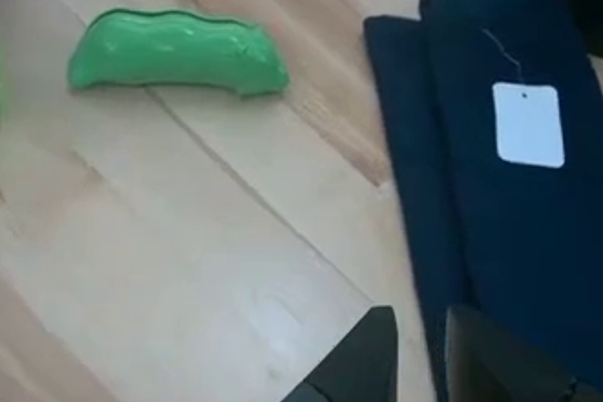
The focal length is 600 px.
Swiping the lumpy green toy pea pod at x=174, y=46 away from the gripper: right or left, from the camera's view?
left

Where should a robot be, right or left of the lumpy green toy pea pod, to push it away from the side edge of the picture it's nearest?
left

